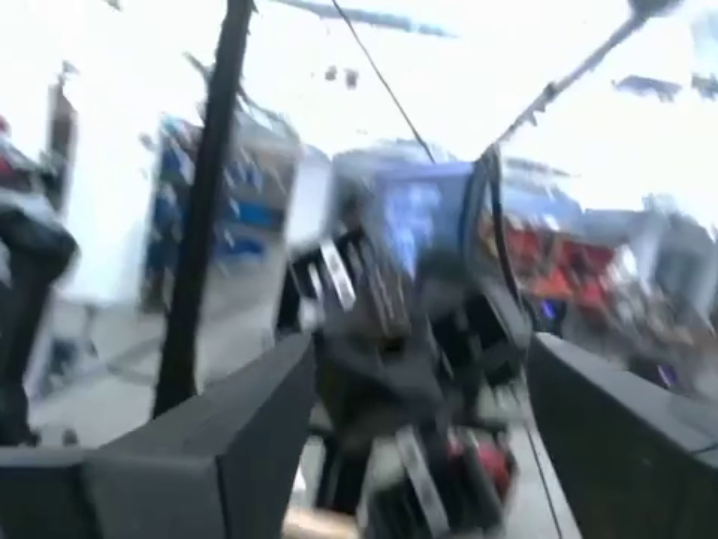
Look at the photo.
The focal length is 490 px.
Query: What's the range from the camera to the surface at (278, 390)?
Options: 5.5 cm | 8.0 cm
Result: 8.0 cm
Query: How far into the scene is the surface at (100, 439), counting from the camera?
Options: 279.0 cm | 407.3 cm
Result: 279.0 cm
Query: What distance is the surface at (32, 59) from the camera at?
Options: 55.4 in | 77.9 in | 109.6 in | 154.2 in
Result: 154.2 in
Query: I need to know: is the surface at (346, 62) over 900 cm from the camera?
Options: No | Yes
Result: No
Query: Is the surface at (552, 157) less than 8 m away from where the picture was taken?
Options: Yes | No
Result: Yes
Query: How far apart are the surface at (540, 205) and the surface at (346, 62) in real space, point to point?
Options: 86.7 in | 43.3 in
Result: 86.7 in
